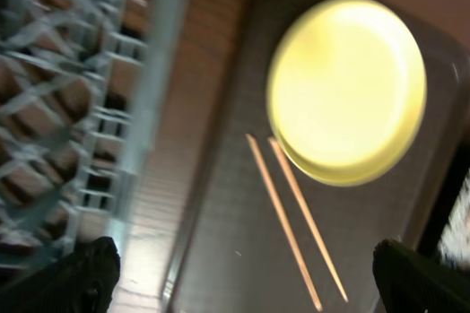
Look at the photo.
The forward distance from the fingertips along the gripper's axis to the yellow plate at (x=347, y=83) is 24.7 cm.
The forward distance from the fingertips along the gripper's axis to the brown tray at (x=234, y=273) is 16.2 cm.
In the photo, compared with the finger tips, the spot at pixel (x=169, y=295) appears lower.
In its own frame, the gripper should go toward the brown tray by 1.0 cm to the left and 19.4 cm down.
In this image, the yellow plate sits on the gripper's right.
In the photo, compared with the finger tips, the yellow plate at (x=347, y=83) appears higher.
